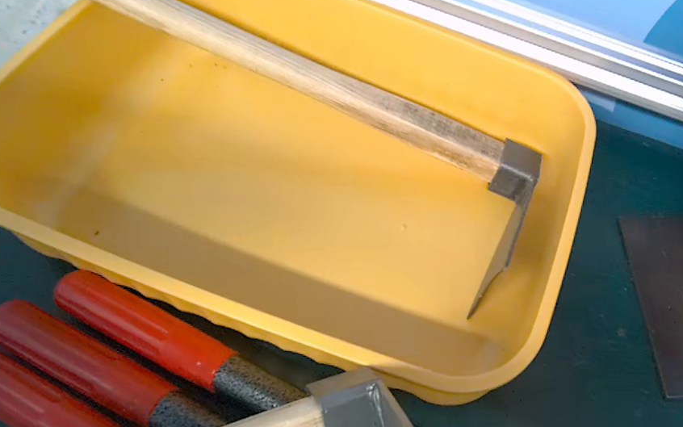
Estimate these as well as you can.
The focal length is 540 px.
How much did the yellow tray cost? Can't tell from a photo.
From this vantage point, how far off is point (622, 209) in centimetres? 41.7cm
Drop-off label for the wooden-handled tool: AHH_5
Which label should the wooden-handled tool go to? It should go to AHH_5.
Along the viewing direction, how far away is the storage box seen at (223, 201) in centimetres? 43.5cm
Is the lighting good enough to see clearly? Yes, the scene is brightly lit, with a soft shadow across part of it.
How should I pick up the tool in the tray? Grip it by the wooden handle and keep clear of the metal blade's edge.
Less than 34cm from the camera: is that where point (429, 201) is? no
